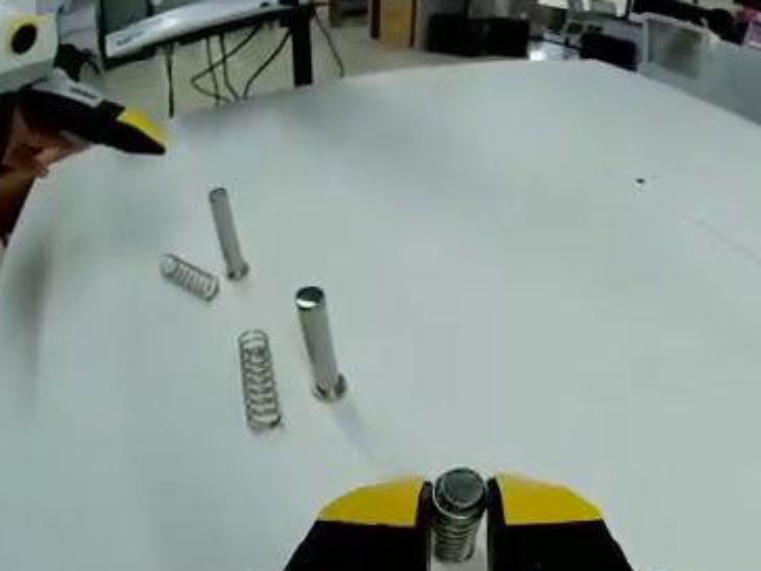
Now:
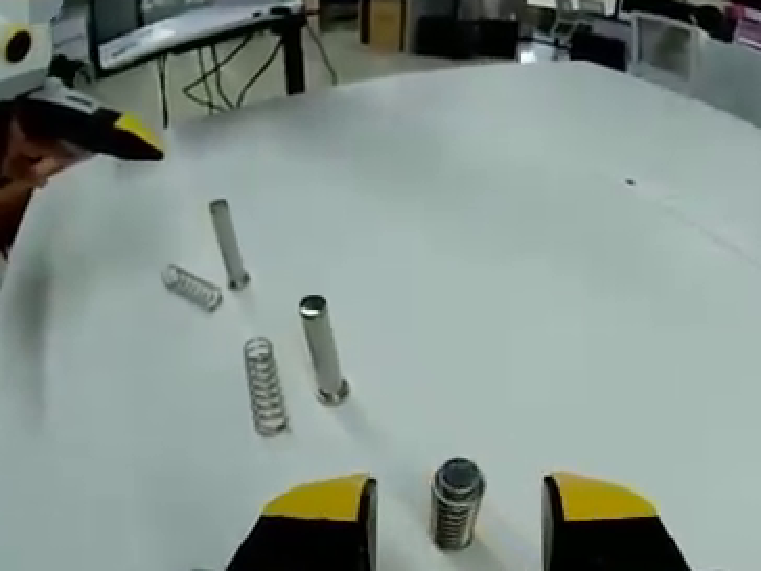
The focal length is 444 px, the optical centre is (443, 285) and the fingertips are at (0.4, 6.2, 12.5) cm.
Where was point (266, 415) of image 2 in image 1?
[259, 410]
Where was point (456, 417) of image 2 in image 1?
[457, 417]
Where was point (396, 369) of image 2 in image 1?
[395, 364]
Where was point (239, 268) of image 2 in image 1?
[238, 259]
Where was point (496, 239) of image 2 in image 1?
[501, 236]
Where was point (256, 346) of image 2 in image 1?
[251, 338]
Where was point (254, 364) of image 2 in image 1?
[248, 357]
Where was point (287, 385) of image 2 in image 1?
[282, 380]
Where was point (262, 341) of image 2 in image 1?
[258, 334]
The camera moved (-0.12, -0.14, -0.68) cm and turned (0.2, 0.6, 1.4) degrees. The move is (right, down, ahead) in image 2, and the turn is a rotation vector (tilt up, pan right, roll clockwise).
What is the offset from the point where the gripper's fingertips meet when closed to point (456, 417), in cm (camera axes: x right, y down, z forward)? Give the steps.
Match in image 1: (457, 417)
Lens distortion: small
With the camera's turn undone = (457, 417) rotated by (-0.2, -0.6, -1.4) degrees = (456, 418)
Shift in y = 418 - 417 = 1 px, too small to triangulate
Depth by eye ≈ 20.3 cm
Right of the camera ≈ 0.6 cm
Down from the camera ≈ 6.2 cm
Offset = (right, down, depth) - fingertips = (0.6, 6.2, 20.3) - (0.4, 6.2, 12.5) = (0.2, 0.0, 7.8) cm
Between the fingers? no
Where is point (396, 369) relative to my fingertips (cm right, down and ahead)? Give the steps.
Match in image 1: (395, 364)
Lens distortion: small
With the camera's turn undone = (395, 364) rotated by (-0.2, -0.6, -1.4) degrees = (392, 367)
Shift in x = 392 - 396 = -4 px, too small to triangulate
Depth by eye ≈ 22.4 cm
Right of the camera = (x - centre x) × depth / focal length = (396 - 443) × 22.4 / 444 = -2.4 cm
Down from the camera = (y - centre y) × depth / focal length = (369 - 285) × 22.4 / 444 = 4.2 cm
Offset = (right, down, depth) - fingertips = (-2.4, 4.2, 22.4) - (0.4, 6.2, 12.5) = (-2.8, -2.0, 9.9) cm
Between the fingers? no
